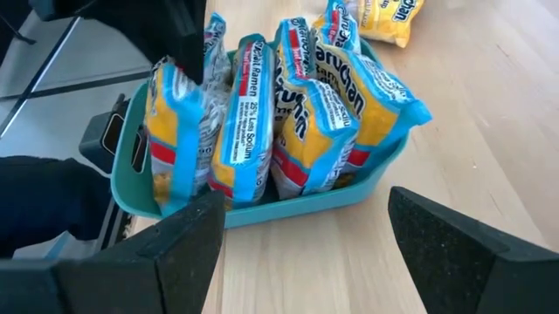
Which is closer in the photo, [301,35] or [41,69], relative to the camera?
[301,35]

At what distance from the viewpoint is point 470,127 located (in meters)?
0.261

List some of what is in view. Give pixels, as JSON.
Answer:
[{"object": "tray", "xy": [263, 205]}]

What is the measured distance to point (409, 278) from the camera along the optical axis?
200mm

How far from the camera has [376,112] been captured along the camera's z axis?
16.5 centimetres

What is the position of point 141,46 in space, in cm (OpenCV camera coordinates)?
(-9.9, -7.9, 20.4)

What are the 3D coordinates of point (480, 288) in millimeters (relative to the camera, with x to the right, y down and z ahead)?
(46, 30, 64)

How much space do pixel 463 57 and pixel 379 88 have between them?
0.222 meters

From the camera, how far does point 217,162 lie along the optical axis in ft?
0.563

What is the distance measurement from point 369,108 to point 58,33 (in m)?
3.128

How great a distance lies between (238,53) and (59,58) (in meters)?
2.639

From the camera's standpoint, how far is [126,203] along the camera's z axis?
0.608 feet

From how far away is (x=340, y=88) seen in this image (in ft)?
0.613

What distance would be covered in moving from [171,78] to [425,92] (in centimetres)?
24.9

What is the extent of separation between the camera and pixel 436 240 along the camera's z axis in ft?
0.258

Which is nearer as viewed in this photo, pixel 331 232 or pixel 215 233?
pixel 215 233

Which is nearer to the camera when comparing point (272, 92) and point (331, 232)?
point (272, 92)

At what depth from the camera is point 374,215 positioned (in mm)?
231
